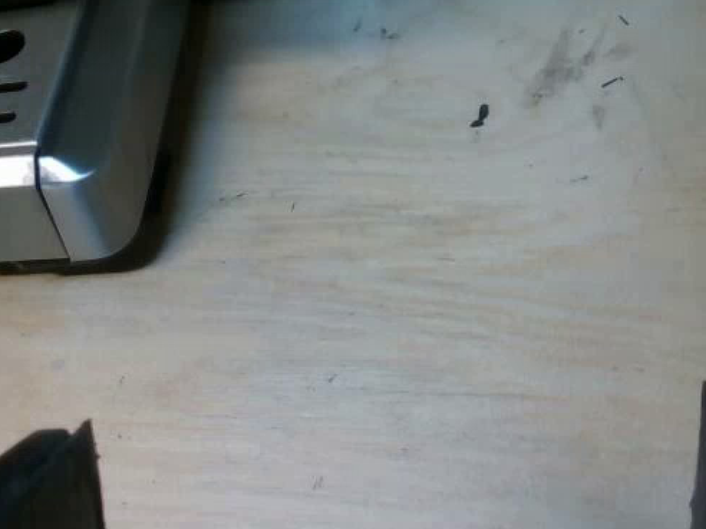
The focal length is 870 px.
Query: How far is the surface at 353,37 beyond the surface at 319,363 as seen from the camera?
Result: about 9cm
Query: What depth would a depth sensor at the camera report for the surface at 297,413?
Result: about 30cm
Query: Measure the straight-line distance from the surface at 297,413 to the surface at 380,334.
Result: about 4cm
